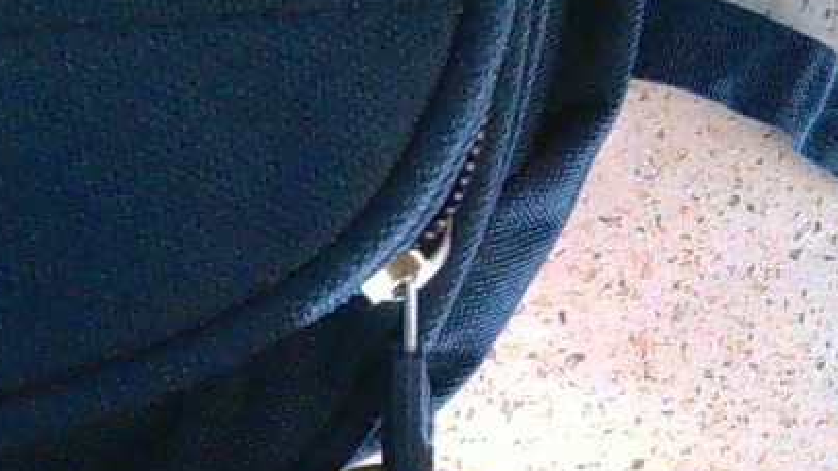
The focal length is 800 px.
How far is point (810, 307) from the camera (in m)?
0.220
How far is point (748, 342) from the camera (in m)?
0.215
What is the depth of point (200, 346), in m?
0.093
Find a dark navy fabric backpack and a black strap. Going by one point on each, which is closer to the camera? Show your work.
Dark navy fabric backpack: at (143, 40), depth ≈ 9.0 cm
Black strap: at (707, 46), depth ≈ 19.4 cm
Compare the depths: 9.0 < 19.4
Answer: dark navy fabric backpack
